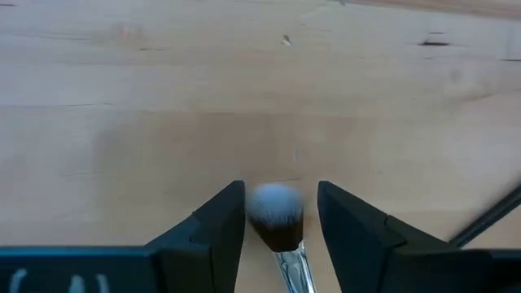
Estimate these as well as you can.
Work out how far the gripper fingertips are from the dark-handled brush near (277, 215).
10 mm
